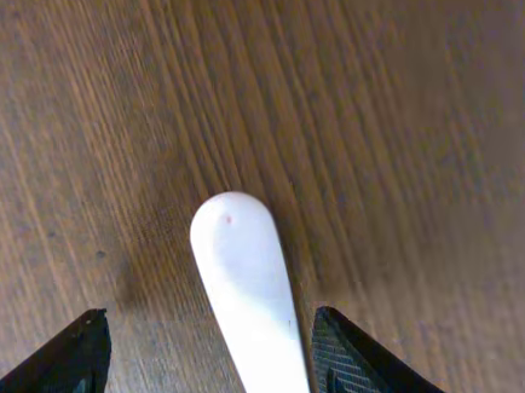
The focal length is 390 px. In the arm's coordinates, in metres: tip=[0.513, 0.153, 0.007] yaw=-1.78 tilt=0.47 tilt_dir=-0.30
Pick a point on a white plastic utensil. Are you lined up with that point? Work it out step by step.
White plastic utensil: at (235, 242)
Spot straight below the gripper: (208, 315)
Error right in the image ≈ 0.007 m
Error up in the image ≈ 0.020 m
Image right, in the arm's axes = (cos(yaw), sin(yaw)) = (cos(-1.78), sin(-1.78)) = (-0.208, -0.978)
Image up, in the arm's axes = (-sin(yaw), cos(yaw)) = (0.978, -0.208)
Move = error right * image right + error up * image up = 0.007 * (-0.208, -0.978) + 0.020 * (0.978, -0.208) = (0.018, -0.011) m
Target = tip + move = (0.513, 0.153) + (0.018, -0.011) = (0.531, 0.142) m
Distance to move = sqrt(0.018^2 + (-0.011)^2) = 0.021 m
Lined up (within 0.02 m)? 0.021 >= 0.02, so no
